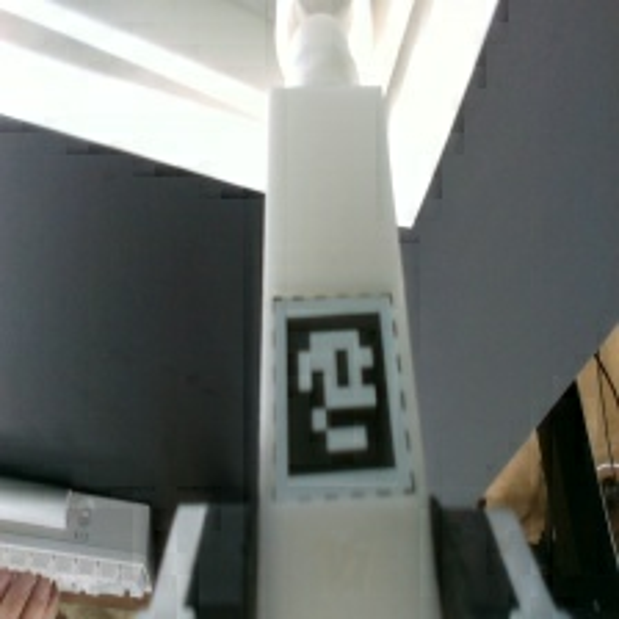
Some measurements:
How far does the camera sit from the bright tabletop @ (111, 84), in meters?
0.158 meters
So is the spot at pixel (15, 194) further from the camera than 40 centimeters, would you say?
no
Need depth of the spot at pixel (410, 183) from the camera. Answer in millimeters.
177 millimeters
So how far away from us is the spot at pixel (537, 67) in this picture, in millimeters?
187 millimeters
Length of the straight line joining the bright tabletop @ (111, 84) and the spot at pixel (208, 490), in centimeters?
27.6 centimeters
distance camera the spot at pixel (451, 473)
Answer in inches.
14.8 inches
